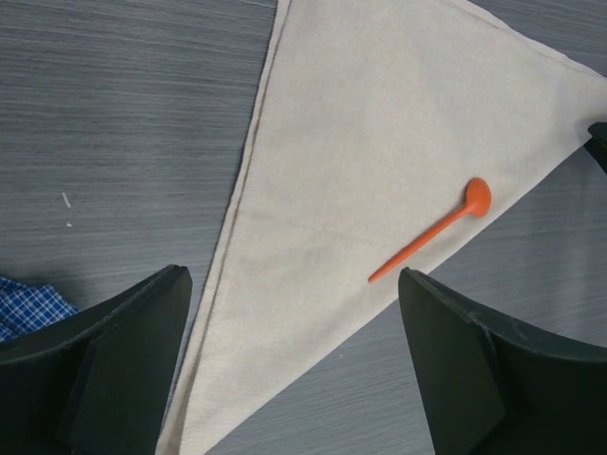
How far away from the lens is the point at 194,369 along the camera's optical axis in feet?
1.077

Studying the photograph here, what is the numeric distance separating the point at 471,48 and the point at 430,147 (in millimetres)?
112

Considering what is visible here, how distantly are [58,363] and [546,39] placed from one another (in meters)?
0.544

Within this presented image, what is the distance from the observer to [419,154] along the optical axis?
38.5 cm

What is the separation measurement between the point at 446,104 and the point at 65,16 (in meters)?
0.330

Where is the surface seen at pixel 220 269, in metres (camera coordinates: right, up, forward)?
(-0.069, -0.035, 0.325)

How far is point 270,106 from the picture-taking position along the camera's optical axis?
0.320 metres

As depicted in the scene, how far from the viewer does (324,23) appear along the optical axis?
0.328 meters

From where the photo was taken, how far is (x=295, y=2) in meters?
0.316

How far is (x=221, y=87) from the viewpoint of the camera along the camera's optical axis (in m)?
0.305

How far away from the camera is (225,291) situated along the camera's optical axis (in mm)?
330

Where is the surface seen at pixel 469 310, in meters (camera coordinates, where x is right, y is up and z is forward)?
(0.041, -0.021, 0.096)

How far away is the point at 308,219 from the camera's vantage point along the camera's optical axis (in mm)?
350

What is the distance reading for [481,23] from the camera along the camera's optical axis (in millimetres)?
396

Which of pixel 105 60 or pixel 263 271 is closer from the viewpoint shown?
pixel 105 60

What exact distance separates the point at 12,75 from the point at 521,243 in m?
0.516

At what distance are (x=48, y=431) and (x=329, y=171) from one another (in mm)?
305

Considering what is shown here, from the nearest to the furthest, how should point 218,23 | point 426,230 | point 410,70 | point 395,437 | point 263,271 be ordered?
point 218,23 < point 263,271 < point 410,70 < point 426,230 < point 395,437

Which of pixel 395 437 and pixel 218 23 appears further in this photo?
pixel 395 437

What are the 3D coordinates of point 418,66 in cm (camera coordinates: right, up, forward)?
(11.0, 15.4, 37.1)

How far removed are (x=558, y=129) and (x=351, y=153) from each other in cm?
28.9

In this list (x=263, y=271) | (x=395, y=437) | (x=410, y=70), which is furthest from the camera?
(x=395, y=437)

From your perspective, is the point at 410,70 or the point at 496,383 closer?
the point at 496,383
